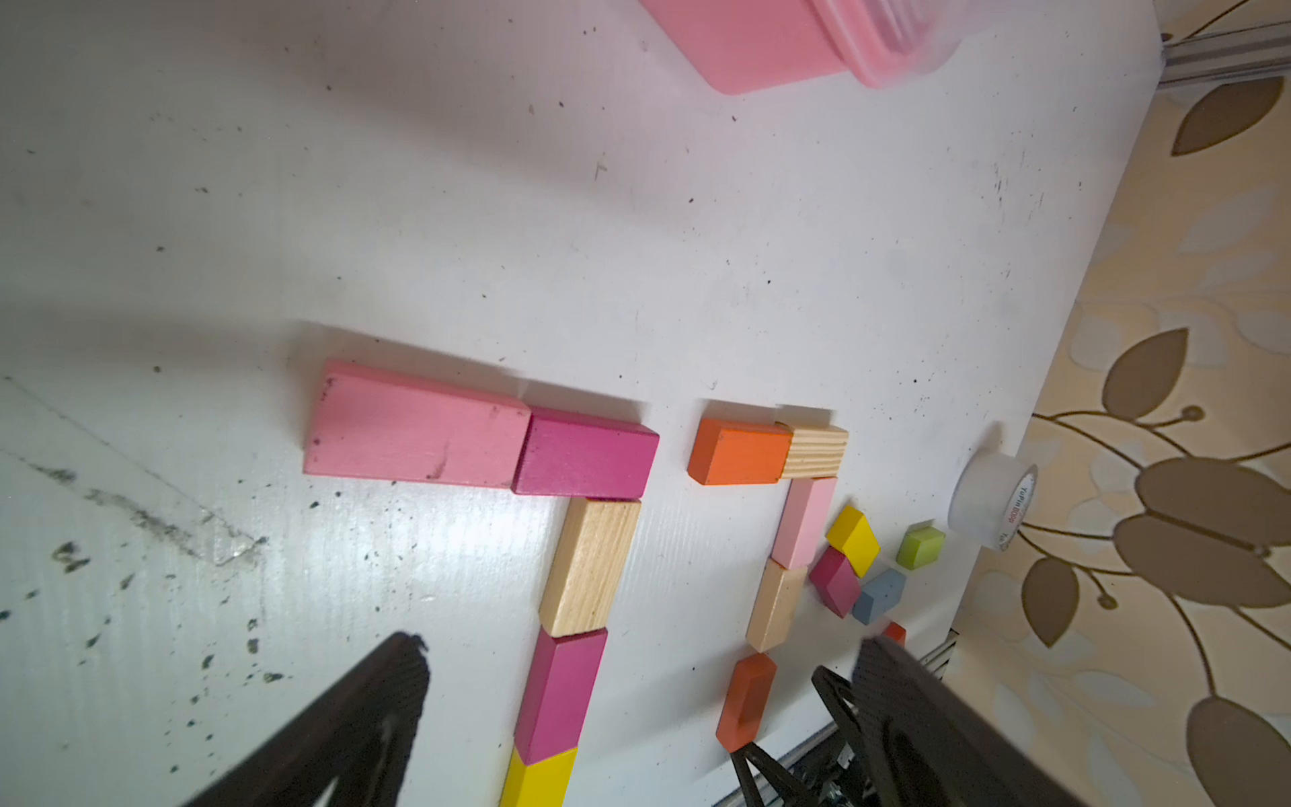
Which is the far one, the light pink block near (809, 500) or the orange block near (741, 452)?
light pink block

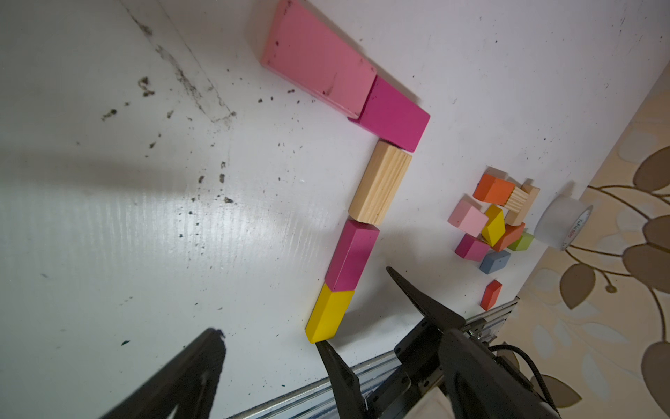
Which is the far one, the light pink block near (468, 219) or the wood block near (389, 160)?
light pink block

